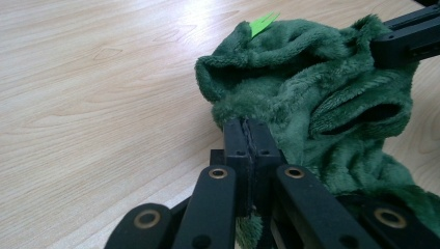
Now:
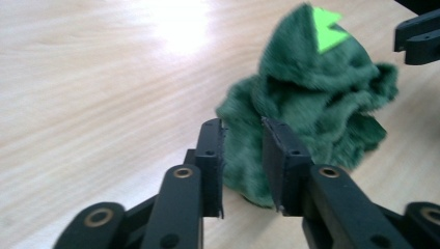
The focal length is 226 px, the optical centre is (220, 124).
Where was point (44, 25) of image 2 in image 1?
[56, 89]
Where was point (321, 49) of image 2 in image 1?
moved
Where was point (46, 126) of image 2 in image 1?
[59, 235]
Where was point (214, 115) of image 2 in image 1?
hidden
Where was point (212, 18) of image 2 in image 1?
hidden
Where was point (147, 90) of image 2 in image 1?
[177, 173]
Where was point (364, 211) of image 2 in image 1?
on the gripper
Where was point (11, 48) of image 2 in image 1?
[21, 124]
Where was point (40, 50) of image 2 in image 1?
[53, 124]
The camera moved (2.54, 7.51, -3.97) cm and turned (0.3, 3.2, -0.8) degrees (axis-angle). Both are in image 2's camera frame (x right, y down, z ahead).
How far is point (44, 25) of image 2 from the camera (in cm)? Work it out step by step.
In image 1: (56, 89)
Lens distortion: small
Without the rotation = (56, 89) rotated by (-0.3, -3.2, 0.8) degrees = (37, 86)
Parallax in y = 86 − 25 = 61 px
Pixels from centre = 86 − 124 = -38 px
Depth = (focal length × move down − pixels from centre × move ahead) / parallax = (226 × 7.51 − (-38) × (-3.97)) / 61 = (1697.26 − 150.86) / 61 = 1546.4 / 61 = 25.4 cm
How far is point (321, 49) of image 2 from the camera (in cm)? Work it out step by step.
In image 1: it moved, so can't triangulate
Estimated depth ≈ 15.6 cm
